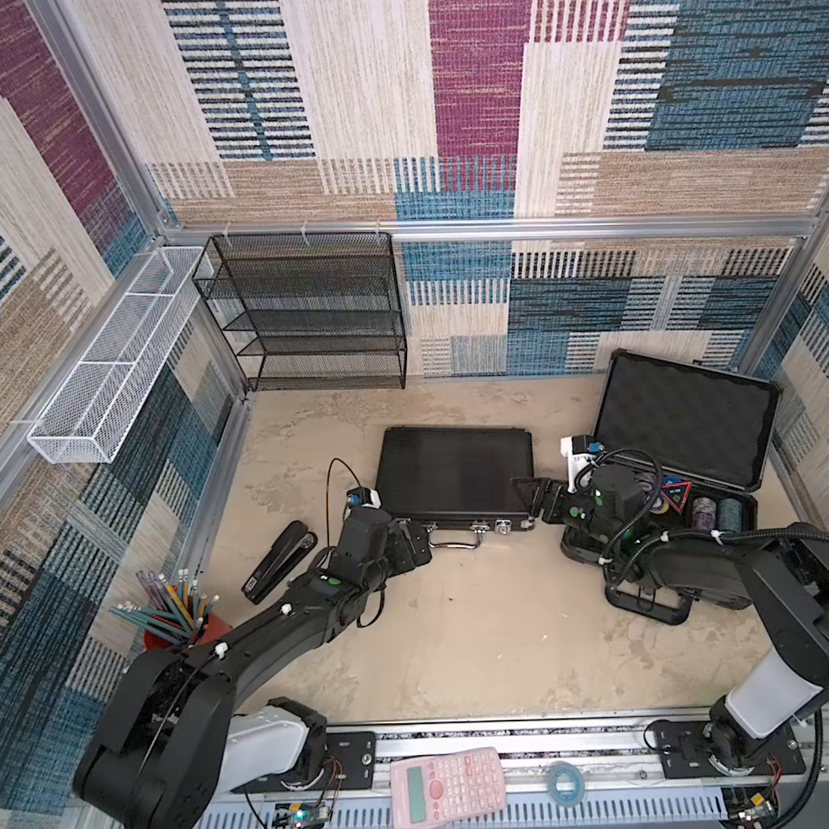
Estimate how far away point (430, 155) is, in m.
0.87
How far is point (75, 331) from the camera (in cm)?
75.7
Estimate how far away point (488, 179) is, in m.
0.90
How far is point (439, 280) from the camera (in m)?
1.07
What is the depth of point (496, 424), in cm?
115.3
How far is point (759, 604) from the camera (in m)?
0.50
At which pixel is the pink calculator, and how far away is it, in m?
(439, 792), 0.712 m
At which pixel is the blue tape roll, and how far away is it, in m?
(556, 771), 0.731 m
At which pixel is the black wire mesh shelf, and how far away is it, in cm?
(299, 310), 111.8 cm
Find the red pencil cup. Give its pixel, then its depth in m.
(166, 601), 0.771 m
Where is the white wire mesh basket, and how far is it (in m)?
(90, 414), 0.719 m
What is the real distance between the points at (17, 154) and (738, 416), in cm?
117.5
